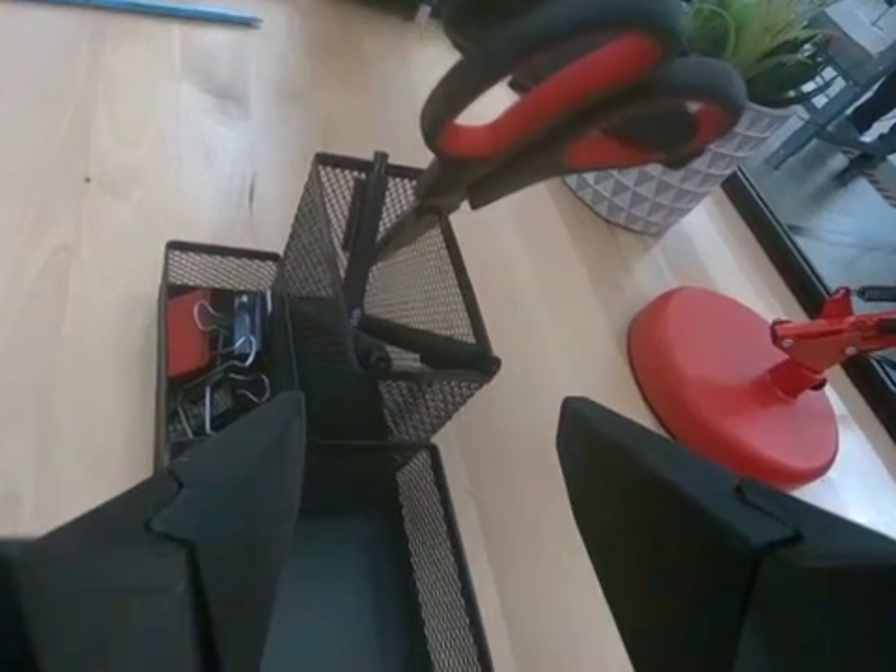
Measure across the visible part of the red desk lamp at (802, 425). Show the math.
True span ≈ 9.6 cm
Opposite edges: (802, 323), (802, 484)
Span in pixels = 484 - 323 = 161 px
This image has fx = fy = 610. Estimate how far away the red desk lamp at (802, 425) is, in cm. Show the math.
Distance = focal length × true span / span in pixels = 610 × 9.6 / 161 = 36.4 cm
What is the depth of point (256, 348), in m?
0.265
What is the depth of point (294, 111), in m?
0.417
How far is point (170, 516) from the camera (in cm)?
6.4
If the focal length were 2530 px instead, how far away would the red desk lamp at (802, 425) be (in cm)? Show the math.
Distance = focal length × true span / span in pixels = 2530 × 9.6 / 161 = 150.9 cm
